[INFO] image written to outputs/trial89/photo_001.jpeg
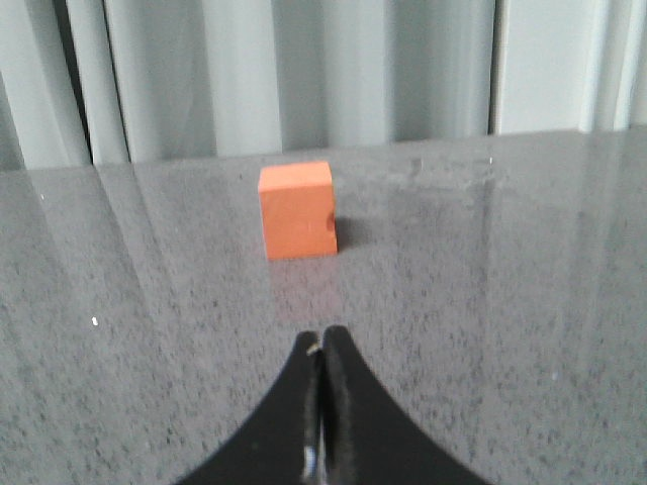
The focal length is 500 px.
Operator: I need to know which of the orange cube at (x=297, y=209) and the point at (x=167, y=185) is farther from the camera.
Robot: The point at (x=167, y=185)
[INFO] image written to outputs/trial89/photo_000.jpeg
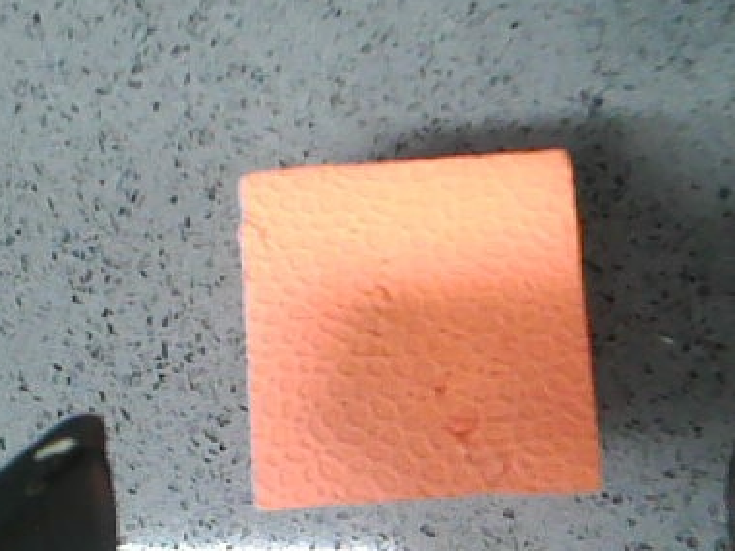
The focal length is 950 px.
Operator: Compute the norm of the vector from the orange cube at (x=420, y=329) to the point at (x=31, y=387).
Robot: 11.8 centimetres
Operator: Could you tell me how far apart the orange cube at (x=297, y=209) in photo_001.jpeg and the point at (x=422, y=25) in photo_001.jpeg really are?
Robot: 40.6 centimetres
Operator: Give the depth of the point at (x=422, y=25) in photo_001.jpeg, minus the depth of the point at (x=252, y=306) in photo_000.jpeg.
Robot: 49.9 centimetres
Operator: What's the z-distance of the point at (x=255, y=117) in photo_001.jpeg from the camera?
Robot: 72.0 centimetres
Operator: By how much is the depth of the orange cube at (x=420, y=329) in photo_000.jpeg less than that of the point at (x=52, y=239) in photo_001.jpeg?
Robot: 32.3 centimetres
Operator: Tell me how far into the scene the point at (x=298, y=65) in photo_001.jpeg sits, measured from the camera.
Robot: 69.1 centimetres
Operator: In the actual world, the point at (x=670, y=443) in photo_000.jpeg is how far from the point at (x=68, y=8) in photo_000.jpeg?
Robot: 18.4 centimetres
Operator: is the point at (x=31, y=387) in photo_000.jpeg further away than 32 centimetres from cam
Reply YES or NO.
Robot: NO
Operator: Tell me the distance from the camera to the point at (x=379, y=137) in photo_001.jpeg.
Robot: 73.7 centimetres
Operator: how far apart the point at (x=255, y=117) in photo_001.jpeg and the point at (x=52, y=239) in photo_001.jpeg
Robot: 33.3 centimetres
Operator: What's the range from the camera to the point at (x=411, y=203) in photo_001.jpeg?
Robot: 50.9 centimetres
